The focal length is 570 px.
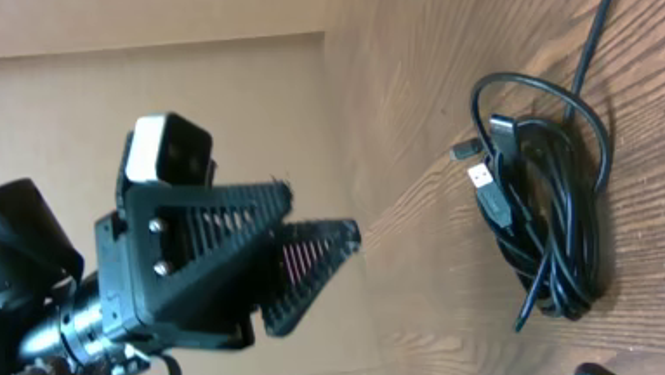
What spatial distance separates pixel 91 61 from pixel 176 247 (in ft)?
2.935

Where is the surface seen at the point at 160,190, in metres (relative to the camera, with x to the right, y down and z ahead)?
(-0.080, 0.001, 0.262)

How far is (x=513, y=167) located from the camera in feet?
1.084

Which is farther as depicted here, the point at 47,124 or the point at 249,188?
the point at 47,124

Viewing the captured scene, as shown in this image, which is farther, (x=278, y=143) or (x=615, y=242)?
(x=278, y=143)

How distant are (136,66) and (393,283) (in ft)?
2.045

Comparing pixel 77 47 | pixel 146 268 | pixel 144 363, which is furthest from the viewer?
pixel 77 47

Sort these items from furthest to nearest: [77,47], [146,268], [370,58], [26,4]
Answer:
[77,47]
[26,4]
[370,58]
[146,268]

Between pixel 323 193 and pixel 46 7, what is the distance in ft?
1.763

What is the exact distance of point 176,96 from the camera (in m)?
1.039

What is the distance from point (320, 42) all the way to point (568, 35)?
0.840m

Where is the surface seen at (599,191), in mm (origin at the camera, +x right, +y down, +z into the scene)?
(131, 2, 276)

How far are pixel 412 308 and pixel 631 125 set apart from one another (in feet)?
1.619

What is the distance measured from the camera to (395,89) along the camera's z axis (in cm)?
61.4

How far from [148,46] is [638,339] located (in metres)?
0.976

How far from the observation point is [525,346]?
0.390 m

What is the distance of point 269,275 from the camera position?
0.319 metres

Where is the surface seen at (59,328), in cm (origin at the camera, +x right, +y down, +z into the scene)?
(-14.5, 7.5, 29.9)

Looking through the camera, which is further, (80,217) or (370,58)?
(80,217)

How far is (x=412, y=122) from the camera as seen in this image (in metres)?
0.575

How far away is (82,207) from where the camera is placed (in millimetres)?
981

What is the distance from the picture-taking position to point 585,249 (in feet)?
0.935

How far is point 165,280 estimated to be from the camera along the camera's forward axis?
0.244 metres
